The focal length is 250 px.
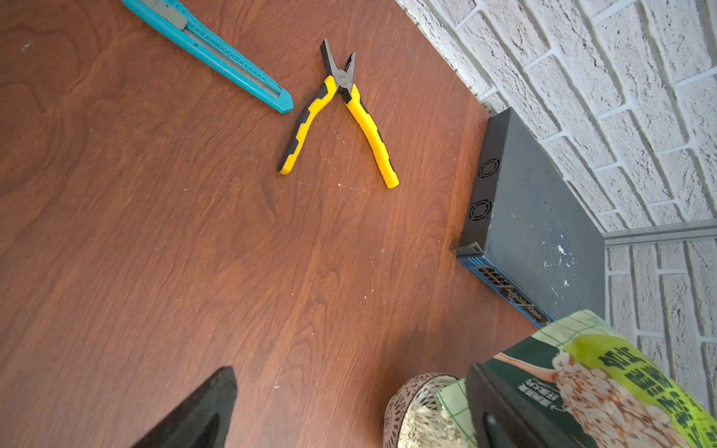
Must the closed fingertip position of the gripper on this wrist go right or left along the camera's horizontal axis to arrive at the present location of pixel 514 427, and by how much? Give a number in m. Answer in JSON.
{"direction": "right", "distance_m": 0.043}

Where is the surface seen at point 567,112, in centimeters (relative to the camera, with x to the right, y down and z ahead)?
(41.0, -21.2, 47.9)

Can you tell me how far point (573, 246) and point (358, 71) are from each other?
1.690 feet

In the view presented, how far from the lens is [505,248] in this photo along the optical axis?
1.207ft

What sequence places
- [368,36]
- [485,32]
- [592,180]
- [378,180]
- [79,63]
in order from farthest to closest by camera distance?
[592,180] → [485,32] → [368,36] → [378,180] → [79,63]

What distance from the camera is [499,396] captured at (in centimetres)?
7.6

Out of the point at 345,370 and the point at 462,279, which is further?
the point at 462,279

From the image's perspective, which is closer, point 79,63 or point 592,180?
point 79,63

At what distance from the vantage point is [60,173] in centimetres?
17.1

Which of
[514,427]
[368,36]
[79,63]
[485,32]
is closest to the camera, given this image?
[514,427]

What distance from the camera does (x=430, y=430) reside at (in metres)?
0.22

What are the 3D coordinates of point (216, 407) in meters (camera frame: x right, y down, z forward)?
(-0.044, 0.053, 0.081)

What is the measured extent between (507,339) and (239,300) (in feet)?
1.38

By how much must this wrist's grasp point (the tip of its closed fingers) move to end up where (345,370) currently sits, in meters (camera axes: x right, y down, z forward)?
(-0.008, 0.084, 0.164)

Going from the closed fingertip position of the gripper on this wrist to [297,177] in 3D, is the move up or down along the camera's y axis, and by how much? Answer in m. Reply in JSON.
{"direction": "up", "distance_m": 0.103}

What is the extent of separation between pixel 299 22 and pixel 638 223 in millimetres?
886

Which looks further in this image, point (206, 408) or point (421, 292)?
point (421, 292)

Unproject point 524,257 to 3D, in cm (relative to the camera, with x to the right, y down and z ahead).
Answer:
(26.8, 3.8, 39.3)

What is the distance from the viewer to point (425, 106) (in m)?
0.39

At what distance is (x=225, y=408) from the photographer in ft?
0.29

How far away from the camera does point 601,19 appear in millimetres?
360

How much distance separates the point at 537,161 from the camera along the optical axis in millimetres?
468

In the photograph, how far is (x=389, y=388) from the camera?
0.28 metres

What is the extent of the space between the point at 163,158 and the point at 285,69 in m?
0.15

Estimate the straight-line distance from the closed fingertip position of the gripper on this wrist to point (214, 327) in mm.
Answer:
159

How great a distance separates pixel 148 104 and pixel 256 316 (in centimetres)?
18.5

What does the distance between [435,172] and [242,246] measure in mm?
291
